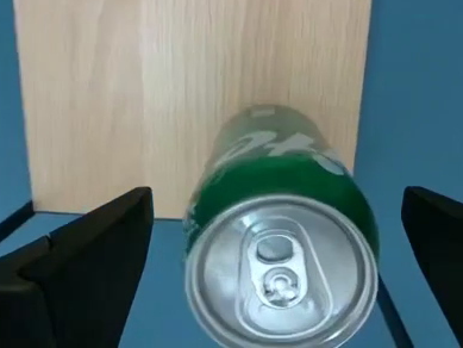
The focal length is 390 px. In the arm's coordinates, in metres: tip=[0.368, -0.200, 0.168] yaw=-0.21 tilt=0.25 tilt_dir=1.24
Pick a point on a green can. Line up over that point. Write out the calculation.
Green can: pixel (282, 235)
Spot straight below the gripper: (277, 202)
Gap right in the picture ≈ -0.001 m
Gap up in the picture ≈ -0.004 m
Picture right, in the arm's axes = (cos(yaw), sin(yaw)) = (cos(-0.21), sin(-0.21)) = (0.978, -0.208)
Picture up, in the arm's axes = (-sin(yaw), cos(yaw)) = (0.208, 0.978)
Move = gap right * picture right + gap up * picture up = -0.001 * (0.978, -0.208) + (-0.004) * (0.208, 0.978) = (-0.002, -0.004) m
New position = tip + move = (0.368, -0.200) + (-0.002, -0.004) = (0.366, -0.204) m
Distance to move = sqrt((-0.002)^2 + (-0.004)^2) = 0.004 m
Lined up before the move (within 0.02 m)? 0.004 < 0.02, so yes
